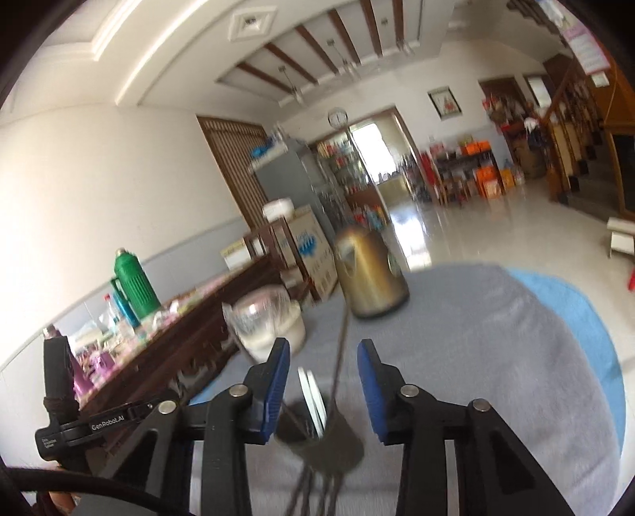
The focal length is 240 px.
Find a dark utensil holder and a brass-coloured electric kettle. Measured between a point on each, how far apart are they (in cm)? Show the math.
Dark utensil holder: pixel (333, 454), depth ~ 21.6 cm
Brass-coloured electric kettle: pixel (373, 283), depth ~ 50.6 cm
Gap across the image ~ 20.5 cm
Depth gap = 50.6 - 21.6 = 29.0 cm
Total distance = sqrt(gap across the image**2 + depth gap**2) = sqrt(20.5**2 + 29.0**2) = 35.5 cm
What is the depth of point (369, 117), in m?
3.39
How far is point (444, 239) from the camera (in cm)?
227.2
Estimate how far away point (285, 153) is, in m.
2.52
